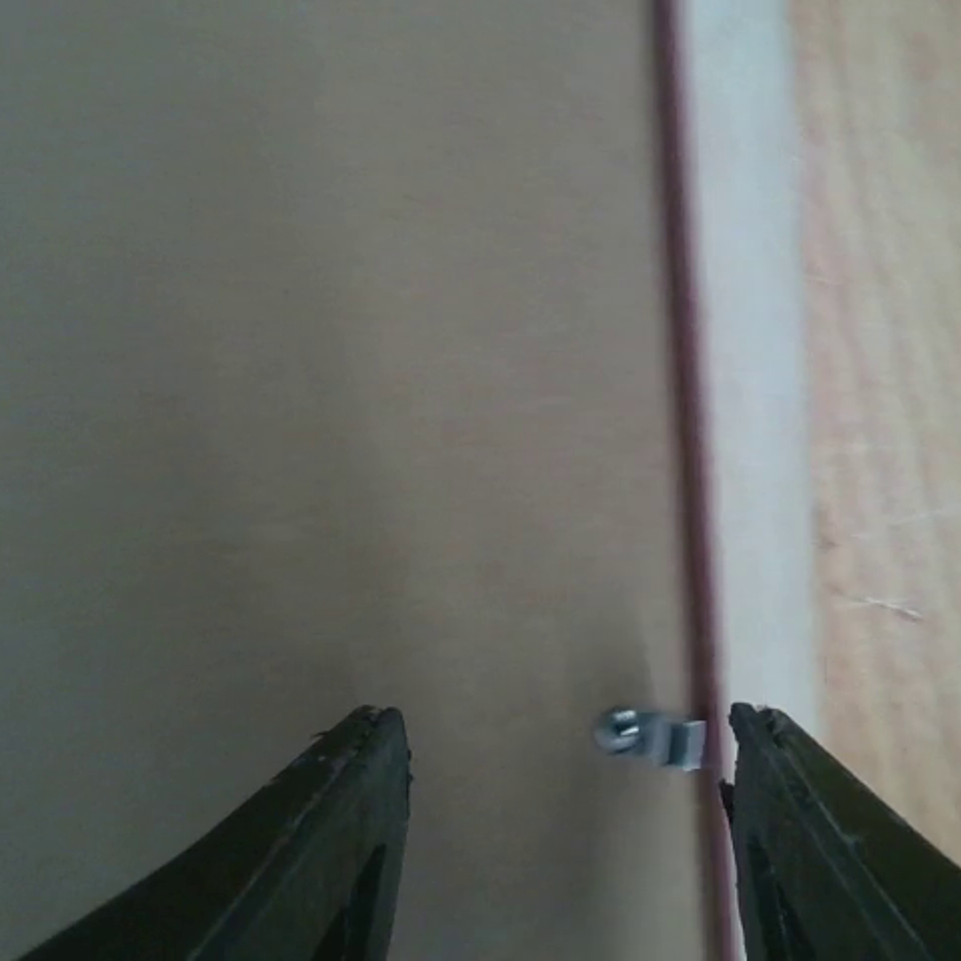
To center on the metal clip, the arm must translate right.
